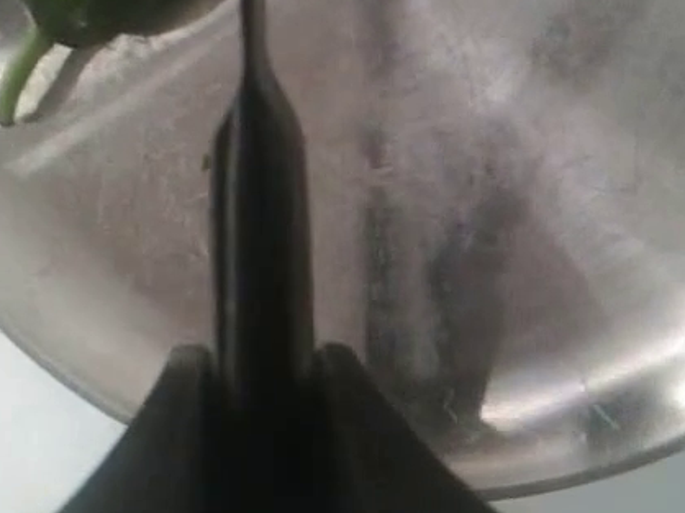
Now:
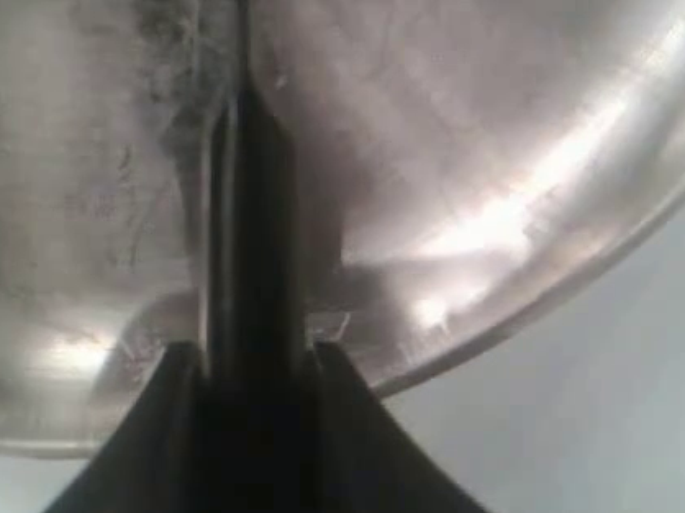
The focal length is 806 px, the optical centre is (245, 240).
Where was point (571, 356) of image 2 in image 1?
out of view
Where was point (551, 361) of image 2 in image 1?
out of view
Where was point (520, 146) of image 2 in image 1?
out of view
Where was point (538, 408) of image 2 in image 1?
out of view
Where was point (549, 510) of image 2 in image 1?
out of view
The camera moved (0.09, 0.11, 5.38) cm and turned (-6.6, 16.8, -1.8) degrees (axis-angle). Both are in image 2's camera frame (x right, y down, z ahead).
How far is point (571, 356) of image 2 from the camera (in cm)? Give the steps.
Match in image 1: out of view, so can't triangulate
Depth ~ 16.0 cm
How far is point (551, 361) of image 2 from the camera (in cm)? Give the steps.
Match in image 1: out of view, so can't triangulate
Depth ~ 16.0 cm
